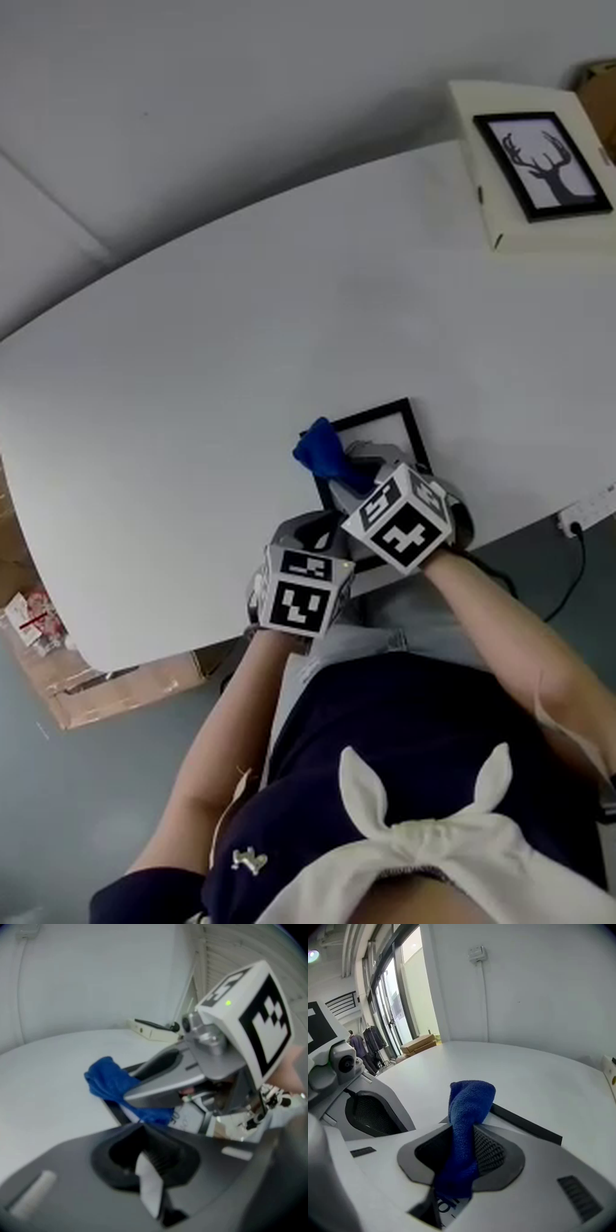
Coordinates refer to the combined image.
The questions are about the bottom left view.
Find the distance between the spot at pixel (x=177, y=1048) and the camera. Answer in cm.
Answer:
12.8 cm
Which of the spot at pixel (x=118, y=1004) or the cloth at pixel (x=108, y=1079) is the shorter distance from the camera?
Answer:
the cloth at pixel (x=108, y=1079)
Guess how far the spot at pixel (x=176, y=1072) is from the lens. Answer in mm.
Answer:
99 mm
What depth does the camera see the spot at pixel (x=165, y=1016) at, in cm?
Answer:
115.1 cm
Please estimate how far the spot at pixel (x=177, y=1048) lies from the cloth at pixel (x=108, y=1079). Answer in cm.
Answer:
10.9 cm
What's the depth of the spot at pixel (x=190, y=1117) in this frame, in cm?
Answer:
15.2 cm
